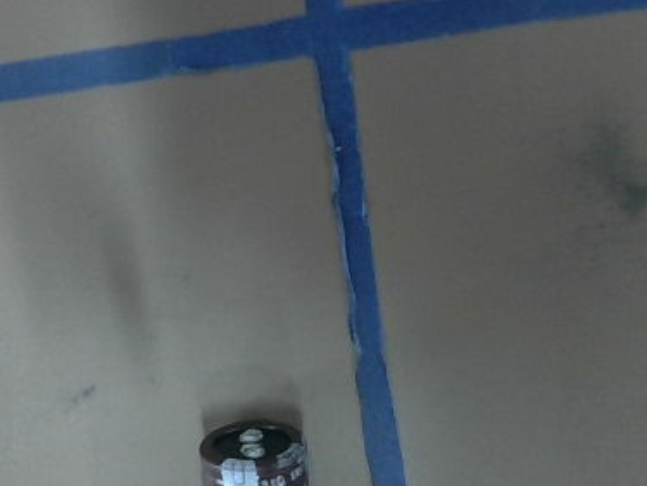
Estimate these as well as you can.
the point at (218, 392) z-depth: 230 mm.
the point at (266, 331) range from camera: 227 mm.
the point at (428, 469) to the point at (187, 271) straight line: 94 mm.
camera depth of the point at (356, 97): 216 mm.
depth at the point at (187, 271): 222 mm.
dist the point at (575, 416) to the point at (356, 97): 114 mm.
true distance the point at (21, 435) to the point at (266, 331): 79 mm.
